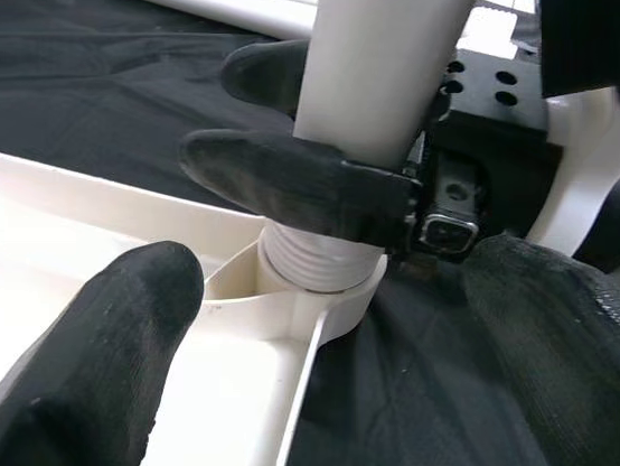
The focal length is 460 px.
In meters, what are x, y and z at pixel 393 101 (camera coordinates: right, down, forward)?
(0.020, -0.032, 0.110)

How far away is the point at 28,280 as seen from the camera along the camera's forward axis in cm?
17.9

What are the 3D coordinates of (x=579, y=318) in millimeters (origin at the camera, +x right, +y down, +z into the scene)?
(39, 12, 66)

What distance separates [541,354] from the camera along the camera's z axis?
0.073 meters

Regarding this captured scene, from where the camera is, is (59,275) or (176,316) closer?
(176,316)

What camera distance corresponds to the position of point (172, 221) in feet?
0.625

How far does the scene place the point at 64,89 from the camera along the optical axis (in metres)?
0.305

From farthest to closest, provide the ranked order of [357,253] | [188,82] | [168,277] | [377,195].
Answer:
[188,82]
[357,253]
[377,195]
[168,277]

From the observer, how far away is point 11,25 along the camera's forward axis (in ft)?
1.186

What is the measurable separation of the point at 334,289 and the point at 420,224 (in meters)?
0.058

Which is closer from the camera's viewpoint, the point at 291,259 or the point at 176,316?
the point at 176,316

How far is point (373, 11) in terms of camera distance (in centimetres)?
9.8

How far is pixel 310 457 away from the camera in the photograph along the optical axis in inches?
6.22

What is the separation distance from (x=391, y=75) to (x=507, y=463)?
0.144 meters

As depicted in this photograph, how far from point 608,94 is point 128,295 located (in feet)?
0.333

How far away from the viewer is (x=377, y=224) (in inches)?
4.51

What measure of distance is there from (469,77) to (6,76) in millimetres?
322

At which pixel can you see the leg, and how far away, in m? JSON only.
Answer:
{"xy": [379, 57], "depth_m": 0.103}
